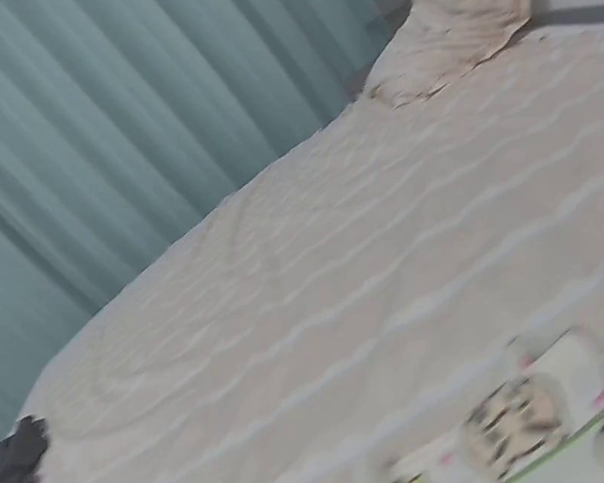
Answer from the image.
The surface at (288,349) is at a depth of 355 millimeters.
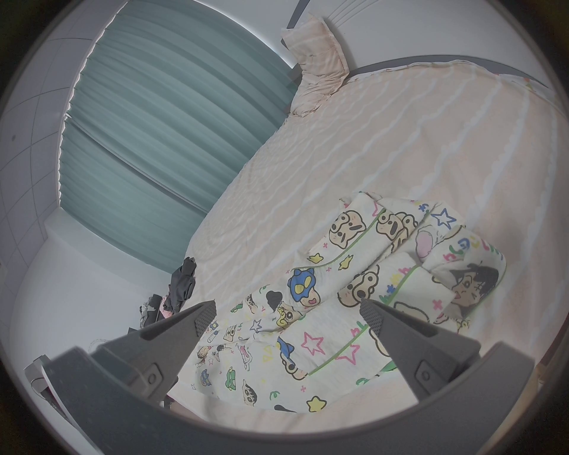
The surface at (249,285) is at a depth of 320 millimeters.
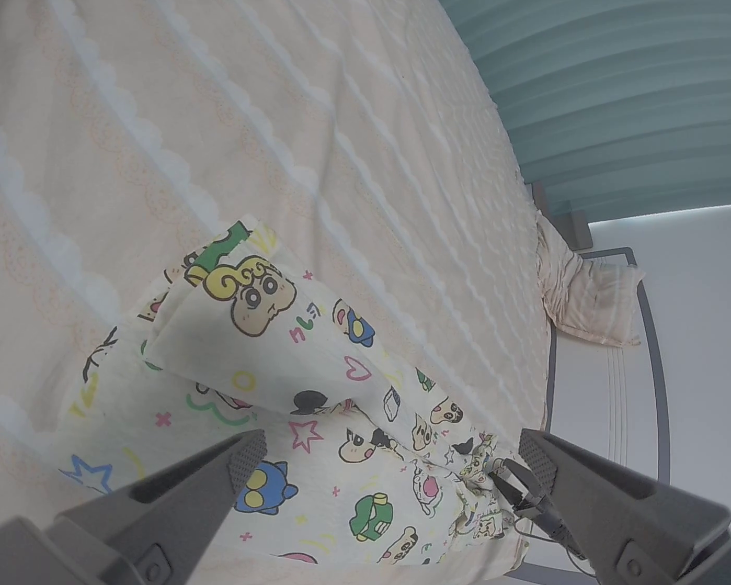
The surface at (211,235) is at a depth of 152 millimeters.
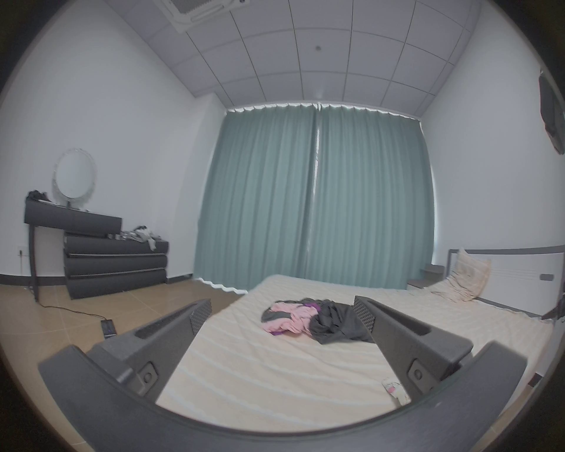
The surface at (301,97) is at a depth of 1893 millimeters.
